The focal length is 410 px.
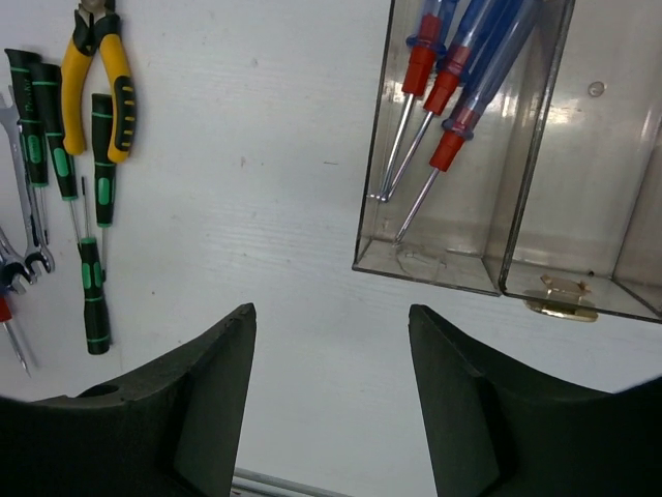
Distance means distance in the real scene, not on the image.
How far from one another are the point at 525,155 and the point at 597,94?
2.09 inches

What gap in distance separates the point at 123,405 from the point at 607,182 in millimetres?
274

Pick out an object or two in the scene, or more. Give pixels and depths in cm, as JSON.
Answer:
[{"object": "containers", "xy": [486, 263], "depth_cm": 25.5}, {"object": "yellow-handled pliers", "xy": [115, 68], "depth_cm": 27.2}]

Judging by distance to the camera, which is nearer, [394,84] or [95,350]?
[394,84]

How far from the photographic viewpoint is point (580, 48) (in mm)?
227

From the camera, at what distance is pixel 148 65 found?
0.919ft

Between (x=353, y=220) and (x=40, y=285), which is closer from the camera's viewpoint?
(x=353, y=220)

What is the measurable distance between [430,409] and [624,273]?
0.670ft

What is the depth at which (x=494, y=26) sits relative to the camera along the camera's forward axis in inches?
8.40

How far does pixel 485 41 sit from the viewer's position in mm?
216

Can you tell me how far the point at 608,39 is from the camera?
22.4 cm

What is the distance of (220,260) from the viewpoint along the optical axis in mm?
308

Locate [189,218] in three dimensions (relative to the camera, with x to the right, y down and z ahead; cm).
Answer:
(-11.0, -2.4, 30.4)

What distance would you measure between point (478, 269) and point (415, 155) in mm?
81

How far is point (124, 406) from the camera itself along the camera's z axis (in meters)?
0.060

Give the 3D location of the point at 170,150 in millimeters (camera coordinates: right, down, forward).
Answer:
(-120, -73, 293)

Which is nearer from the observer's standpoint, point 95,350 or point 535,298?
point 535,298

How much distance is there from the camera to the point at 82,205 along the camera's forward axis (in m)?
0.320
